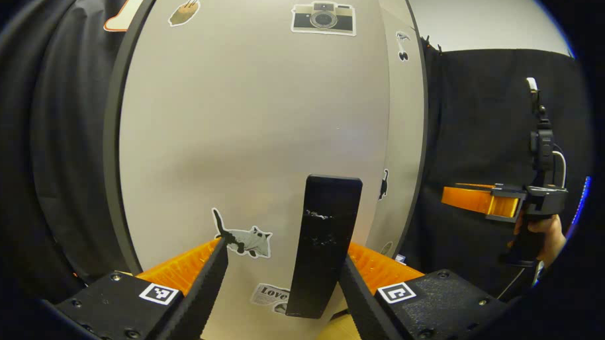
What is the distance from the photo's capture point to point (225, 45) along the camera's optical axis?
0.371ft

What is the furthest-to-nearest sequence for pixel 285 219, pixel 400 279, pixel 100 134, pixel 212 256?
pixel 100 134 > pixel 285 219 > pixel 212 256 > pixel 400 279

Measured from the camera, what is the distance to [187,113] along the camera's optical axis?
0.123 metres

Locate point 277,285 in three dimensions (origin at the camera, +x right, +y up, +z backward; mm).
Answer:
(-17, -107, -147)

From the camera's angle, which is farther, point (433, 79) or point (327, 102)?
point (433, 79)

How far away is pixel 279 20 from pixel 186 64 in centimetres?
7.5

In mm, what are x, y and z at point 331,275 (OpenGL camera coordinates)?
(20, -76, -118)

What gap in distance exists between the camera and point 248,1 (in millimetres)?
105

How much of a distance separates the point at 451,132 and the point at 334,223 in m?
0.946

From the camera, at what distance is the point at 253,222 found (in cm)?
13.7

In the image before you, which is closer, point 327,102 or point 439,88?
point 327,102

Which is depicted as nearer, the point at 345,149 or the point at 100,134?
the point at 345,149

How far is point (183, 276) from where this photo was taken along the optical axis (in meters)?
0.081

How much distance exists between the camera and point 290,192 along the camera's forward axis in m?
0.132

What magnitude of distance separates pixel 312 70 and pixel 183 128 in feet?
0.315

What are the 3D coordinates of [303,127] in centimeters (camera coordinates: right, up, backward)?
(0.1, 2.9, -12.4)

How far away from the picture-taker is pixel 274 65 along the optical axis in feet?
0.383

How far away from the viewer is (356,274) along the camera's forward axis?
0.094 metres

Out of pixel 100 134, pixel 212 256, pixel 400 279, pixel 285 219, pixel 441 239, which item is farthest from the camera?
pixel 441 239

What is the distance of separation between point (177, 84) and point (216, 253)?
13.2 centimetres

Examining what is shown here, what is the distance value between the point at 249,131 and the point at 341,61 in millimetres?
78

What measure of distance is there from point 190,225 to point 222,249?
3.7 cm

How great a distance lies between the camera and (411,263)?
2.519 ft
